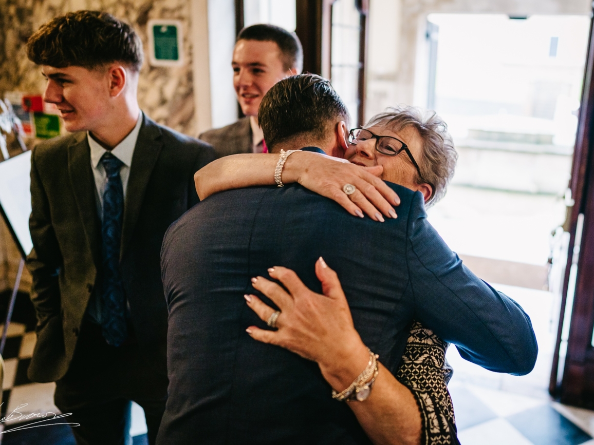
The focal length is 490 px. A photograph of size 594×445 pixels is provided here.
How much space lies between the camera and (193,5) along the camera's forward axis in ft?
9.97

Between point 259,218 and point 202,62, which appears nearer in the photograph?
point 259,218

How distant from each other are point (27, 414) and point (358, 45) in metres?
3.21

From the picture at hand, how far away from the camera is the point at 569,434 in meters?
2.86

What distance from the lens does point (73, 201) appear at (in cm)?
188

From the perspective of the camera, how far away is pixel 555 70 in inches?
541

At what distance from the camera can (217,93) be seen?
3.17 metres

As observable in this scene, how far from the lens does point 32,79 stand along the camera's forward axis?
12.4 feet

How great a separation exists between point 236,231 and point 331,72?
236cm

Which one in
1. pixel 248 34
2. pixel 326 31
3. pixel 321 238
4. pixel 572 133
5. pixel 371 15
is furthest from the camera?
pixel 572 133

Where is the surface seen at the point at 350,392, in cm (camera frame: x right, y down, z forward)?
(11, 34, 98)

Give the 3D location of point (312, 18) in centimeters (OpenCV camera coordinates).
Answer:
(10, -124, 298)

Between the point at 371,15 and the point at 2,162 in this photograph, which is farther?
the point at 371,15

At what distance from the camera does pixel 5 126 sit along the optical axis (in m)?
3.24

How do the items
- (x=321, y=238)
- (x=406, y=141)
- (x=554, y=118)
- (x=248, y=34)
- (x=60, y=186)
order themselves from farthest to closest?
(x=554, y=118) > (x=248, y=34) > (x=60, y=186) > (x=406, y=141) > (x=321, y=238)

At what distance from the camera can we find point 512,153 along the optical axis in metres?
11.0

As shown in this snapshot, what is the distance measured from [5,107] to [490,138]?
34.9 ft

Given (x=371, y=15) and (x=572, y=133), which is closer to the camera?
(x=371, y=15)

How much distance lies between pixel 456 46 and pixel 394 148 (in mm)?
12097

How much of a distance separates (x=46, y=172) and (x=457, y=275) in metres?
1.59

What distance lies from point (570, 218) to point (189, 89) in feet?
8.31

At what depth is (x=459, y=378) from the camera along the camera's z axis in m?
3.51

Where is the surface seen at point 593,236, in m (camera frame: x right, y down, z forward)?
(1.80, 0.09, 2.95)
